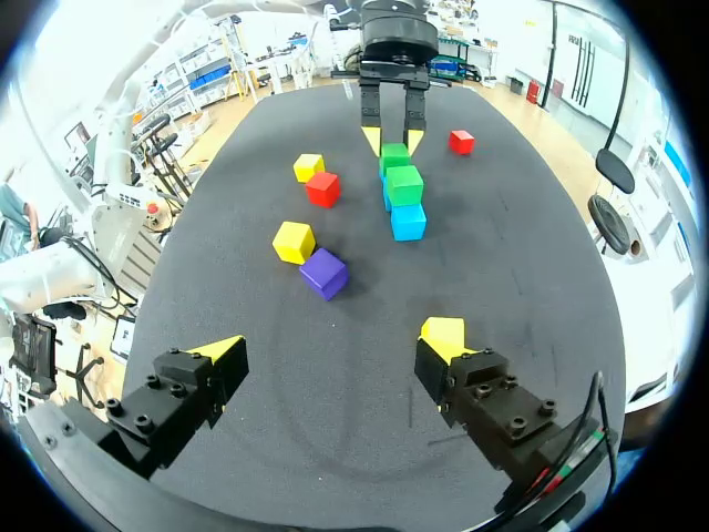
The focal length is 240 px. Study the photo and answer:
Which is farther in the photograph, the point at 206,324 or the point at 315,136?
the point at 315,136

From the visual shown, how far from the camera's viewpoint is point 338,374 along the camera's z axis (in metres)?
0.179

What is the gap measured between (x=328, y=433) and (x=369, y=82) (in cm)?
33.8

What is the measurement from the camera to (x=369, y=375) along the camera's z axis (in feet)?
0.574

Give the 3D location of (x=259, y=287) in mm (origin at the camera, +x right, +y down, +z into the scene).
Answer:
(-82, 31, 232)

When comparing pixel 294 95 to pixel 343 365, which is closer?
pixel 343 365

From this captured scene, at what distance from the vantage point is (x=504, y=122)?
0.381m

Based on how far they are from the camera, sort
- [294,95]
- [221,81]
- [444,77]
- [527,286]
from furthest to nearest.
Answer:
[221,81]
[444,77]
[294,95]
[527,286]

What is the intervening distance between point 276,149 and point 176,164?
1801 mm

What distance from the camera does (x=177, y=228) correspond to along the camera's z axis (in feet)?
1.002

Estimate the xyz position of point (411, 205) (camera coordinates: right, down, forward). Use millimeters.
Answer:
(73, -52, 223)

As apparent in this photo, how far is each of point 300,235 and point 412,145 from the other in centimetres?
16.0

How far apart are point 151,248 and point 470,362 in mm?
722

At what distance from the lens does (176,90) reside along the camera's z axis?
8.696 ft

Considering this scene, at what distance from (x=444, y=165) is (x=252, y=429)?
398 millimetres

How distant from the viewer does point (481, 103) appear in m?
0.440

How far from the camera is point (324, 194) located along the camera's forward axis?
0.855ft

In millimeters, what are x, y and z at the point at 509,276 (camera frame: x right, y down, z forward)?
(180, 20, 201)

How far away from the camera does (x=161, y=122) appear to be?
3.379ft

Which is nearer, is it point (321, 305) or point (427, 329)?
point (427, 329)

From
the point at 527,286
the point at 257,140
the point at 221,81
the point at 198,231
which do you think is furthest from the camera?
the point at 221,81

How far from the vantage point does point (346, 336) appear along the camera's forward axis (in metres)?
0.196

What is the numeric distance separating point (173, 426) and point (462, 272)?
0.801 ft
